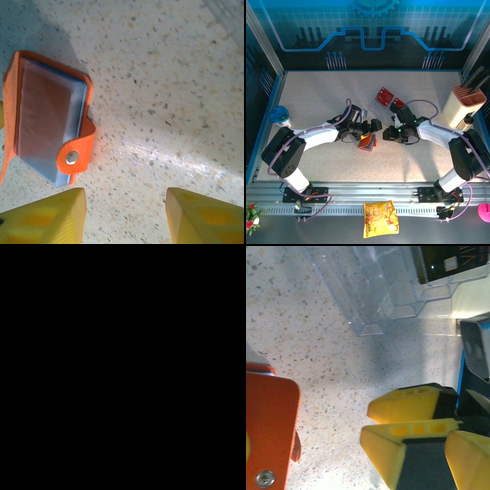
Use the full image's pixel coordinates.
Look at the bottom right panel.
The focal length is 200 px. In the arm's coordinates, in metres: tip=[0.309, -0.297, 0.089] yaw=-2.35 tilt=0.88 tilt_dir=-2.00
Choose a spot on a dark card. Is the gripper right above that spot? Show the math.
Dark card: pixel (446, 264)
Going straight down, the gripper lands at: (267, 400)
Error right in the image ≈ 0.129 m
Error up in the image ≈ 0.105 m
Image right, in the arm's axes = (cos(yaw), sin(yaw)) = (cos(-2.35), sin(-2.35)) = (-0.703, -0.711)
Image up, in the arm's axes = (-sin(yaw), cos(yaw)) = (0.711, -0.703)
Move = error right × image right + error up × image up = 0.129 × (-0.703, -0.711) + 0.105 × (0.711, -0.703) = (-0.016, -0.166) m
Target = tip + move = (0.309, -0.297) + (-0.016, -0.166) = (0.293, -0.463) m
Length of the move = √((-0.016)² + (-0.166)²) = 0.167 m
Lined up (within 0.02 m)? 0.167 ≥ 0.02, so no
